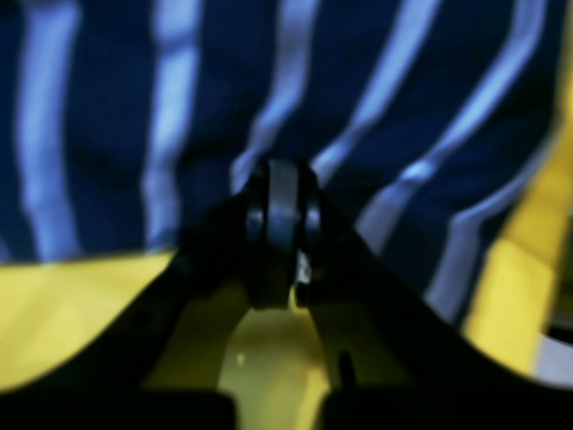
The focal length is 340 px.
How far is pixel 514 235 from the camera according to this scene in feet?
0.52

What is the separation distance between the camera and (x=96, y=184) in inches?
4.56

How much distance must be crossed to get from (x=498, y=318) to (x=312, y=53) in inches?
5.35

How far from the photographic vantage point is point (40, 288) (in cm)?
11.1

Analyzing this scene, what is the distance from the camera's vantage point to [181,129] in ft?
0.39

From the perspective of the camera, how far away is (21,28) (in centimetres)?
11.0

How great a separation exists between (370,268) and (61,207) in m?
0.10

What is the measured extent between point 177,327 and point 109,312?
68 mm

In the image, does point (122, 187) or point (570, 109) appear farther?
point (570, 109)

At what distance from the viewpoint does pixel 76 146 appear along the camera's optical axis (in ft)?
0.37

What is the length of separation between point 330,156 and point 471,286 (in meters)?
0.08

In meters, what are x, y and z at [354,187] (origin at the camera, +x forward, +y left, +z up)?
(0.135, -0.027, 0.011)

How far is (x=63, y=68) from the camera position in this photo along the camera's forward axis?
4.47 inches

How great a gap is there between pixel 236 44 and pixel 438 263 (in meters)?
0.12

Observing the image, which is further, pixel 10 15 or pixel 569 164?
pixel 569 164

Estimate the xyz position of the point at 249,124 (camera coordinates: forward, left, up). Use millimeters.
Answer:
(127, 14, 34)

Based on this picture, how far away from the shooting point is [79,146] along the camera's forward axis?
114 millimetres

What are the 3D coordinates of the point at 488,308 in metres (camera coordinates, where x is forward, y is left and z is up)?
(0.150, -0.088, -0.041)

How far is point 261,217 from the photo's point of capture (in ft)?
0.31

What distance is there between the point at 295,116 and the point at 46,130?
8.7 centimetres

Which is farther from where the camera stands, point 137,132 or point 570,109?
point 570,109
